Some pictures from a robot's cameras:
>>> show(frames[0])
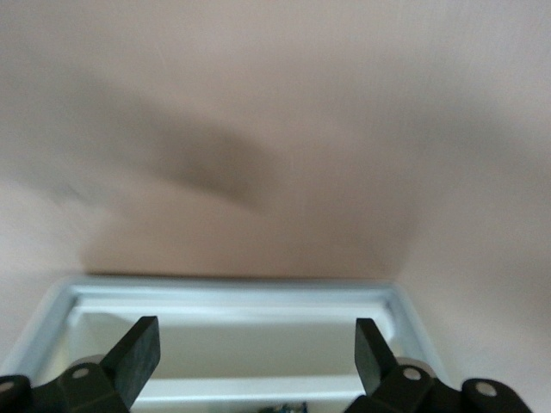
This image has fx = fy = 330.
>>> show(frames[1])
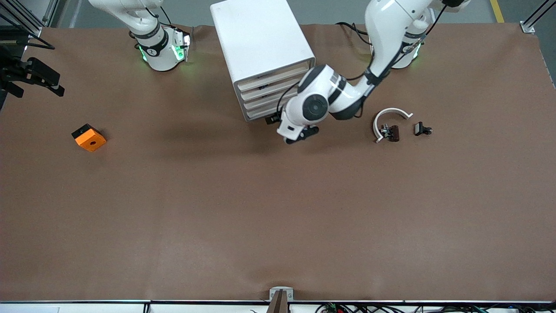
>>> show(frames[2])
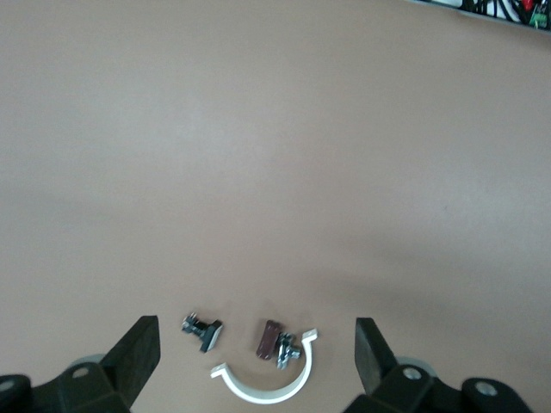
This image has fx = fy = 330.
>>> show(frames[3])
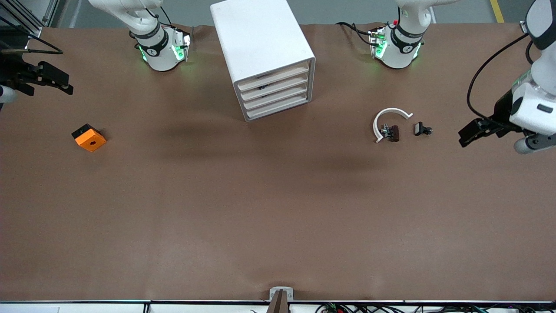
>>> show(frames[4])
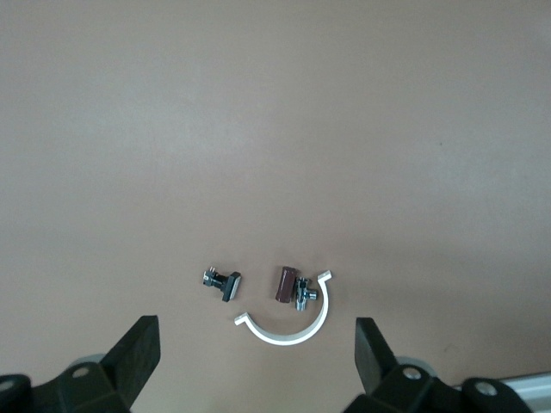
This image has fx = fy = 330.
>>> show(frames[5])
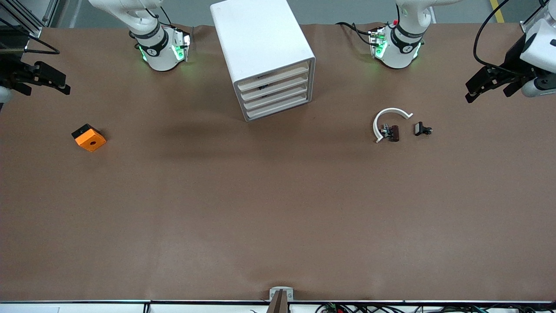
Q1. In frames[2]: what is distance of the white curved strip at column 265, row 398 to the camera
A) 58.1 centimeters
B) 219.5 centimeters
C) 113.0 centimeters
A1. A)

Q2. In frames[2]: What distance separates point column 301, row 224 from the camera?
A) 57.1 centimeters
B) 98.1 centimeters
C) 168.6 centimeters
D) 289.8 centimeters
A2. A)

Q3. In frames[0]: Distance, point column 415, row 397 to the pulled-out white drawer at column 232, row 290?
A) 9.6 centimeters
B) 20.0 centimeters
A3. B)

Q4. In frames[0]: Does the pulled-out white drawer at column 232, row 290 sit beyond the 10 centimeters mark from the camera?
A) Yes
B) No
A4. A)

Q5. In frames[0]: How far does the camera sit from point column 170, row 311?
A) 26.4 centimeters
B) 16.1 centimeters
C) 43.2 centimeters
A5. A)

